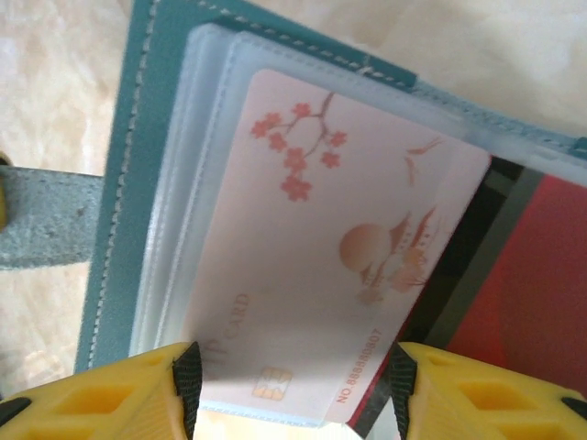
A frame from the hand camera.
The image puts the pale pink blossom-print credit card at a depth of 7.4 centimetres.
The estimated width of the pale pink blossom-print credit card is 5.1 centimetres.
